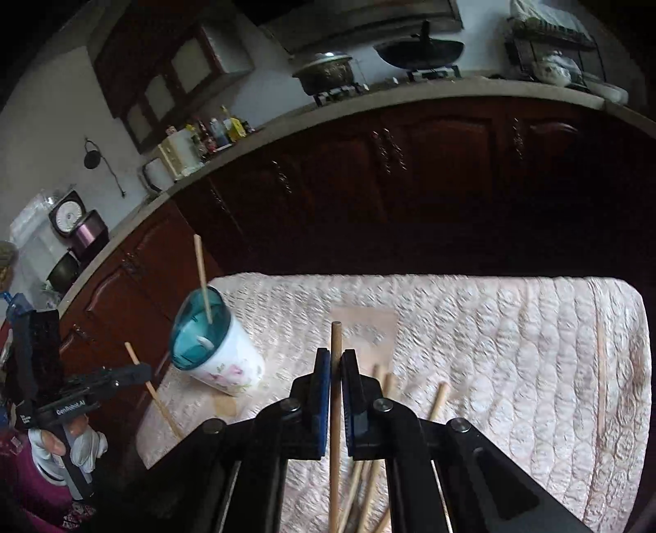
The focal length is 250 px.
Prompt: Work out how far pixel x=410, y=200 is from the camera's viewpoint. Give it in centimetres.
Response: 82.0

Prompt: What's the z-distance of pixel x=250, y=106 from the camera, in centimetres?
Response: 119.4

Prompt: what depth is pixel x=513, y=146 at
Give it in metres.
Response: 0.522

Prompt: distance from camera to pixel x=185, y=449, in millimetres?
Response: 57

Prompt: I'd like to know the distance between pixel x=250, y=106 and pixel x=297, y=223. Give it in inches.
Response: 36.0

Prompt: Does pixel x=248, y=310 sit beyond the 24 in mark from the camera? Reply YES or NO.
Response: NO

